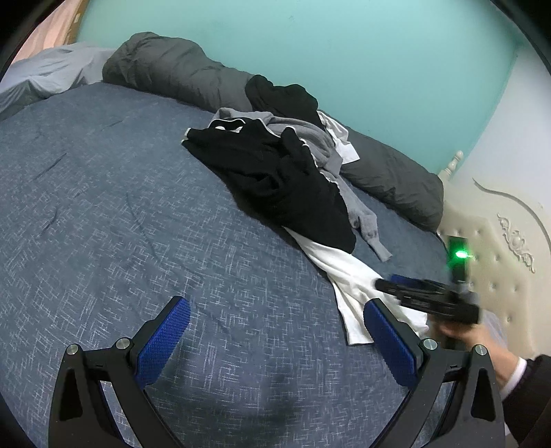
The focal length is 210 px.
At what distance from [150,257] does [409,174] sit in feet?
3.493

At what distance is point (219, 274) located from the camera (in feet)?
0.861

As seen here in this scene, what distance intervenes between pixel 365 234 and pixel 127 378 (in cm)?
59.1

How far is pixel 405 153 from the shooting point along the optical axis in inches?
40.57

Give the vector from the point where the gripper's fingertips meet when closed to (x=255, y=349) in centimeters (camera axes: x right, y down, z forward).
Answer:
(-2.4, 9.3, 8.5)

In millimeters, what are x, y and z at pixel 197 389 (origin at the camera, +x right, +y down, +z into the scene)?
(-76, 147, 154)

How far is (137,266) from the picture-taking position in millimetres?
205

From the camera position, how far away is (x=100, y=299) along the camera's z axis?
15.3 cm

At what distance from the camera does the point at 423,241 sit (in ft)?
2.768

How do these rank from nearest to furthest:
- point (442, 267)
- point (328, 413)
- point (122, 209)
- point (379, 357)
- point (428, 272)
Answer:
point (328, 413) → point (122, 209) → point (379, 357) → point (428, 272) → point (442, 267)

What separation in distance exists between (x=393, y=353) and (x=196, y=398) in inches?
7.09

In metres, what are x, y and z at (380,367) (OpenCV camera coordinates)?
(0.173, 0.217, 0.274)

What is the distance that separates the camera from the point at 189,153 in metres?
0.423

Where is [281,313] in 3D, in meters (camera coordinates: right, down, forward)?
(0.006, 0.102, 0.269)

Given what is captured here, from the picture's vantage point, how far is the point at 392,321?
0.084 meters

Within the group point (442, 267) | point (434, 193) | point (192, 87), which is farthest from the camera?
point (434, 193)

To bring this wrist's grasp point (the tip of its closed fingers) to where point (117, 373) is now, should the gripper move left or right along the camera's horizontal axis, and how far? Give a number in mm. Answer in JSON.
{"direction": "left", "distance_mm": 54}

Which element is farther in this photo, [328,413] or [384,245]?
[384,245]

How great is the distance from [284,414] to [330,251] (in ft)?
0.909

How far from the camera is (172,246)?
0.820 ft

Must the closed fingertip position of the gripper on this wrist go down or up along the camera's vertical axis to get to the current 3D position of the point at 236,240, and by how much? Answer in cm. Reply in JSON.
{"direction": "up", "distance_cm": 2.8}

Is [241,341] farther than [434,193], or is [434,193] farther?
[434,193]

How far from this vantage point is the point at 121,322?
155mm

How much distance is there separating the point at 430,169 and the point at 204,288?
1455 millimetres

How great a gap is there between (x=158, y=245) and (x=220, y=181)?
0.204 metres

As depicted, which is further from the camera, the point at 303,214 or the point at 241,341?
the point at 303,214

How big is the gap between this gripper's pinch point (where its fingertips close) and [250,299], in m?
0.141
